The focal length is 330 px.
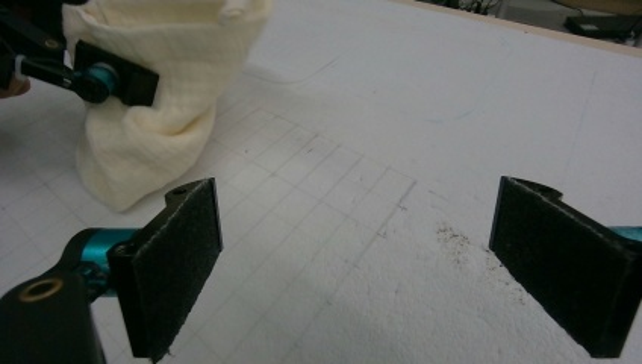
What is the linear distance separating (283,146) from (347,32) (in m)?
0.191

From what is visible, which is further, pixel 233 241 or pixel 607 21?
pixel 607 21

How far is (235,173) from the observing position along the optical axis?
8.50 inches

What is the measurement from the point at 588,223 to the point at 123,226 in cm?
21.0

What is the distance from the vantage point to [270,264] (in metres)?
0.171

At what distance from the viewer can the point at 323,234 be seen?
0.183m

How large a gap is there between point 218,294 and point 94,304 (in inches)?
2.38

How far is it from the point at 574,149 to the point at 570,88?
0.082m

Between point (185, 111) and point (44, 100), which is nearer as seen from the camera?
point (185, 111)

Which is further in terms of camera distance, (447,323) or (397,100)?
(397,100)

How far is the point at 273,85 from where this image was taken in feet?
0.943

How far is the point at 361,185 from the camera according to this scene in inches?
8.12

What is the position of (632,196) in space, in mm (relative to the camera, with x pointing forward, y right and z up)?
(195, 185, -9)

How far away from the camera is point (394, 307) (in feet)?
0.507

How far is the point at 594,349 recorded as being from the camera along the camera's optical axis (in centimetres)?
6.5

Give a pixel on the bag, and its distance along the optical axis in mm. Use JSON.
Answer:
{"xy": [185, 85], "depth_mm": 186}

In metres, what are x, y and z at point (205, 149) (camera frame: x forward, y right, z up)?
(0.233, -0.082, 0.023)

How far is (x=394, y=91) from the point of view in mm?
275
